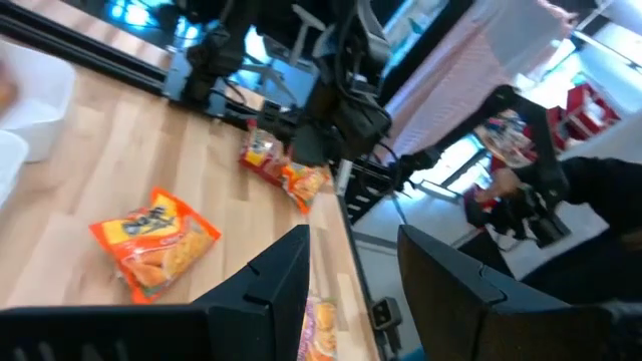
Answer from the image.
From the hand camera, give the orange packet seen at (x=154, y=241)'s vertical offset from the gripper centerline. (in inches) Count down as positive.
=> +5.9
depth from camera for the orange packet seen at (x=154, y=241)
(in inches)
=> 16.0
What's the horizontal offset of the orange packet seen at (x=154, y=241) from the tool tip in this view, in inches? Count right as positive.
=> -8.8
